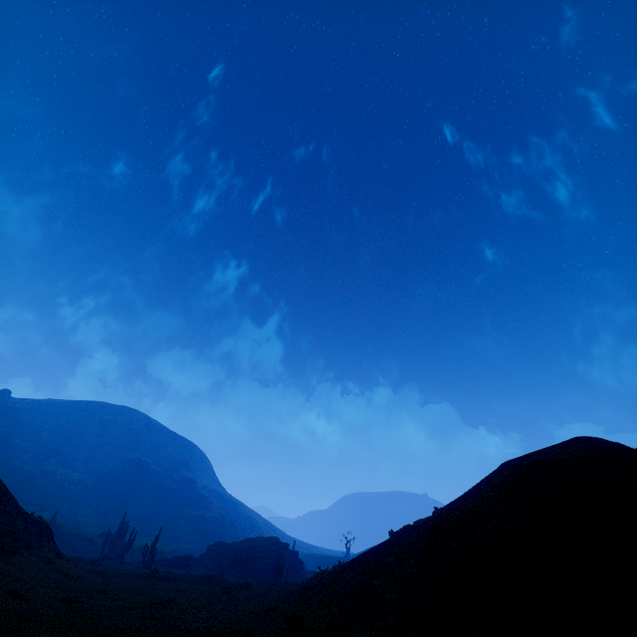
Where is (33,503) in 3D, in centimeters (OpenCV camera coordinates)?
(-5831, 3775, 6512)

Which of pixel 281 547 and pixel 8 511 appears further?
pixel 281 547

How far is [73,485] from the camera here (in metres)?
76.1

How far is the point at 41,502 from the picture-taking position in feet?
218

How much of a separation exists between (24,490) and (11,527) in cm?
7436

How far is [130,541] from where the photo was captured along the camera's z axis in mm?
39469

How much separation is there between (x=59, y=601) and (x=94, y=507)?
82.1 meters

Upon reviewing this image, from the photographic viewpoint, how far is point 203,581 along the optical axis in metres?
26.2

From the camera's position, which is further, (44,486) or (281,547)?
(44,486)

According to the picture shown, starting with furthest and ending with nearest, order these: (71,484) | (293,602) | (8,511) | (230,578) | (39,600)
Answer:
(71,484), (230,578), (8,511), (293,602), (39,600)

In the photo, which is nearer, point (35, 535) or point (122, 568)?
point (35, 535)

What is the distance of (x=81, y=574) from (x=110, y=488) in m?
78.2

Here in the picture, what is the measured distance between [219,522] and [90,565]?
199 feet

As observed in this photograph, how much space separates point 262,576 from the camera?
4166 centimetres

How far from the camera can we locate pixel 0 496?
1764 centimetres

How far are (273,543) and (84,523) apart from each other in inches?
1823

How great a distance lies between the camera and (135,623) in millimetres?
8555

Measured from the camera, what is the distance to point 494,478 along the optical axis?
166 inches

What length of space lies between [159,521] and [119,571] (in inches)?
2286

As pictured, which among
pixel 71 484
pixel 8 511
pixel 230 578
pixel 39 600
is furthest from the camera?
pixel 71 484

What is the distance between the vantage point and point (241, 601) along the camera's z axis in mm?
15102

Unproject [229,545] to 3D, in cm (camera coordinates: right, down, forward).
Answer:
(-1339, 3419, 4788)

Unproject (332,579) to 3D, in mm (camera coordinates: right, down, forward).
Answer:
(465, 8421, 10266)
